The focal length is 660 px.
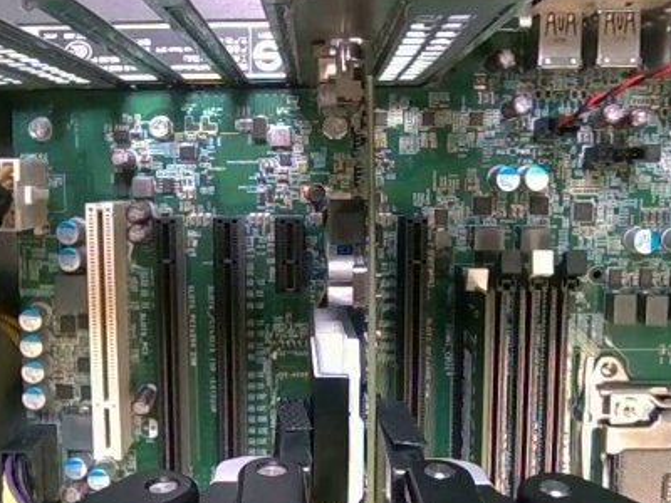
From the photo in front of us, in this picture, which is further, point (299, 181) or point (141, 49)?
point (299, 181)

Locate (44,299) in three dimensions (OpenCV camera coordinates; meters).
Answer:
(-0.100, 0.016, 0.220)

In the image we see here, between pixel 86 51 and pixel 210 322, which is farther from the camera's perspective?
pixel 210 322

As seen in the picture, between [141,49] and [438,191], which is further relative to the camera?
[438,191]

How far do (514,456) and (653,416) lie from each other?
48 mm

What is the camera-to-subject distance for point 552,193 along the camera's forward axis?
22.4 cm

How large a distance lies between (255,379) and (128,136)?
93 millimetres

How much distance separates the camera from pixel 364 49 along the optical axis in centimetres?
16.0

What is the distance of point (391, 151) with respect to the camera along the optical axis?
0.724 ft

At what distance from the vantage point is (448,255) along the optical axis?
0.736 ft

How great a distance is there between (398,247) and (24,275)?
12.8cm

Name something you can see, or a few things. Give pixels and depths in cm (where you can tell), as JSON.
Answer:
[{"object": "gpu", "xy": [339, 336]}, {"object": "green motherboard", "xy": [542, 267], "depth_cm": 20.7}]

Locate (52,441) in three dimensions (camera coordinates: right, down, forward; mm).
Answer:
(-98, 66, 222)

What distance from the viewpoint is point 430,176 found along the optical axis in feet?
0.728

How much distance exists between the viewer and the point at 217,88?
0.216 m

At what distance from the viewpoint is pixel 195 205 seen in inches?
8.65

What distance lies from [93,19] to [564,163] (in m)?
0.157

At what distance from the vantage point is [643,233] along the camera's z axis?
223 mm
